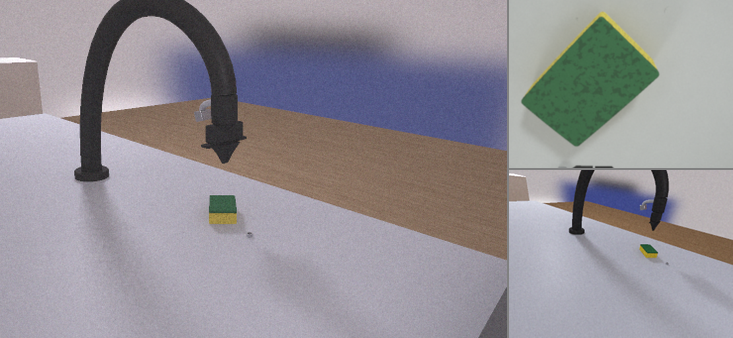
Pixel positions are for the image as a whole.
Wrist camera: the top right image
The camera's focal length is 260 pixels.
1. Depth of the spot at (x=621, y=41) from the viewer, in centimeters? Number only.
17.2
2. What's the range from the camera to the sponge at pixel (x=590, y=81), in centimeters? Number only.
18.3
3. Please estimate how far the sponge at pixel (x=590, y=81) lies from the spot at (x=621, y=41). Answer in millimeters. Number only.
36
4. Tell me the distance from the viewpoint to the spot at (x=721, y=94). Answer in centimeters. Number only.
22.8
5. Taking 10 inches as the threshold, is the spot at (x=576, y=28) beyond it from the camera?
no
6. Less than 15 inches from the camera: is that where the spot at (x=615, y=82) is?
yes
